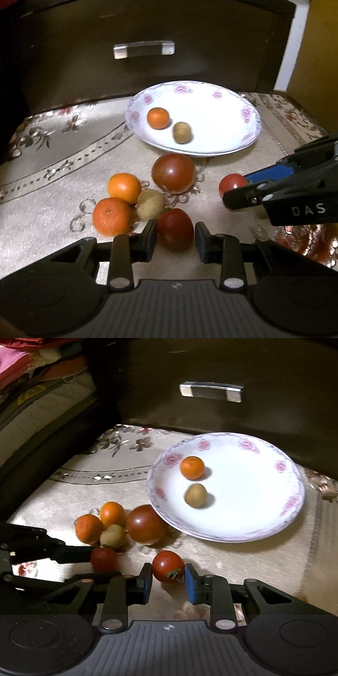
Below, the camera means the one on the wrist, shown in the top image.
Next: the blurred brown fruit at 182,132 or the tan fruit at 150,204, which is closer to the camera? Answer in JSON.
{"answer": "tan fruit"}
Depth of the big dark tomato at 173,173 from the viewer in m? Answer in JSON.
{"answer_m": 0.175}
Depth estimate for the red tomato at 175,229, please. Use m. Answer in JSON.
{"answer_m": 0.134}
Could you estimate how far the floral tablecloth at 45,161 is from the camera in m? Answer in JSON.
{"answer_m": 0.223}
Out of pixel 305,62 and the flowered plate at 250,114, which is closer in? Answer in JSON.
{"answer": "flowered plate at 250,114"}
